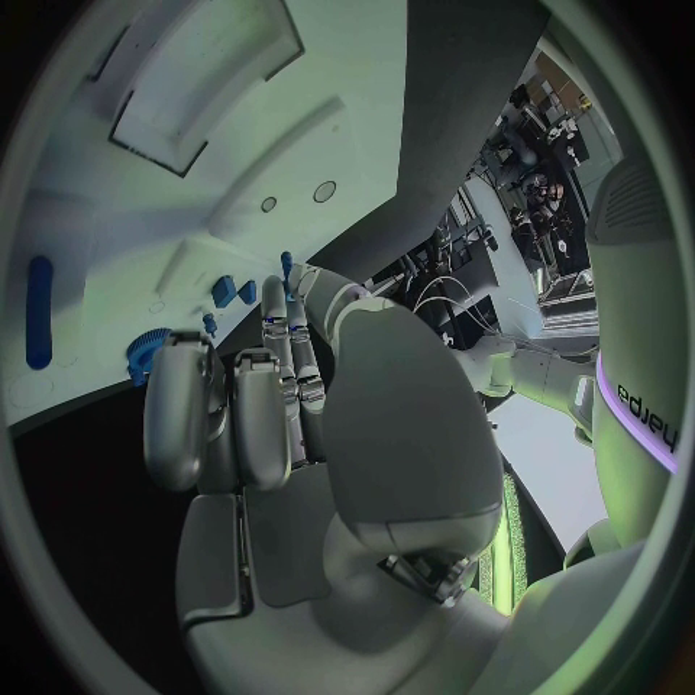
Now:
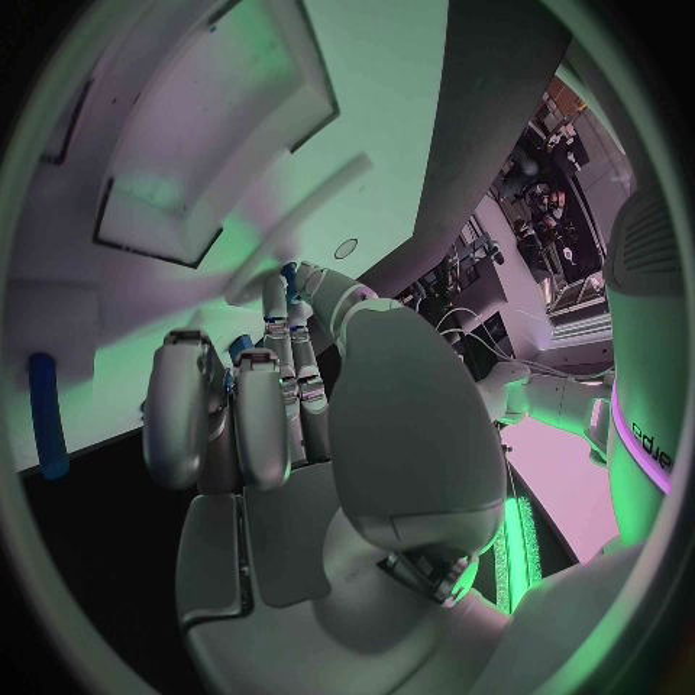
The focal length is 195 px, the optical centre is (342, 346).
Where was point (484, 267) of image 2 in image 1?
[476, 250]
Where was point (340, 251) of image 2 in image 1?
[319, 193]
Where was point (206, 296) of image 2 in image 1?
[191, 224]
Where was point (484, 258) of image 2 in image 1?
[477, 241]
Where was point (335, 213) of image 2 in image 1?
[311, 152]
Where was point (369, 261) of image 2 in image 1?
[352, 215]
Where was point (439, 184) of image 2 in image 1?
[419, 141]
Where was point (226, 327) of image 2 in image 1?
[210, 264]
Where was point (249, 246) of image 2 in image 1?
[232, 176]
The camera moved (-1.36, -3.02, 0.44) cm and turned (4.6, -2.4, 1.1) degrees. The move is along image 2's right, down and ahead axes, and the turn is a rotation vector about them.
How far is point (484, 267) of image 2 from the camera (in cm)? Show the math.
Same point in image 1: (476, 250)
Lens distortion: too large to triangulate
Depth by eye ≈ 123.5 cm
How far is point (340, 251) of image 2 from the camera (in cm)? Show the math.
Same point in image 1: (319, 193)
Lens distortion: too large to triangulate
Depth by eye ≈ 15.7 cm
